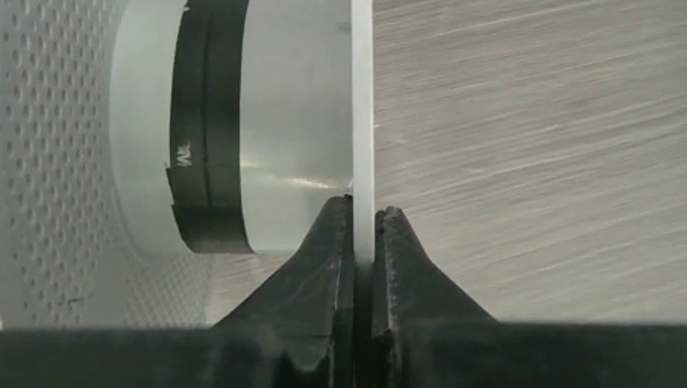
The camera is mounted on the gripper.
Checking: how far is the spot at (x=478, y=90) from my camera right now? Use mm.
393 mm.
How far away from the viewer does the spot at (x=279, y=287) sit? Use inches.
3.8 in.
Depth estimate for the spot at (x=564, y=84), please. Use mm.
401 mm.
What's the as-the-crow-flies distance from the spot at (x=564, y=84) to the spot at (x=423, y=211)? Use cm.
12.1 cm.
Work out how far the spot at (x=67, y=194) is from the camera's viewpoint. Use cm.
14.9 cm.
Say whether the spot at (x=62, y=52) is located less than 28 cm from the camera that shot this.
Yes.
